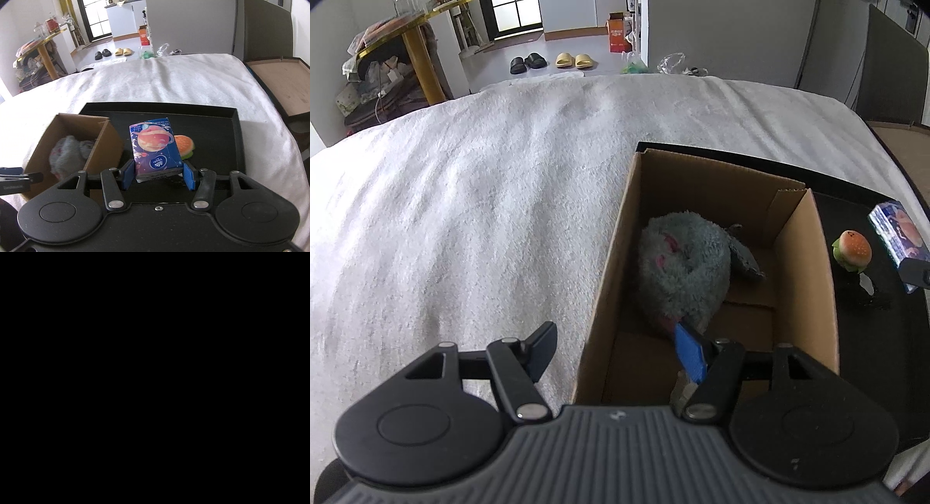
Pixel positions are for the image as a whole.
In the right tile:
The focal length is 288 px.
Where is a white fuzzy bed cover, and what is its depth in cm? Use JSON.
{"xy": [484, 217], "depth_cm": 31.1}
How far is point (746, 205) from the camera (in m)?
0.221
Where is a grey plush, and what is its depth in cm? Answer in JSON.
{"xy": [682, 272], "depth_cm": 18.3}
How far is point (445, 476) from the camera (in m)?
0.035
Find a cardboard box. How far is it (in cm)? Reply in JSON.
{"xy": [810, 272], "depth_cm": 17.3}
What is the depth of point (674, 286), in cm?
17.8
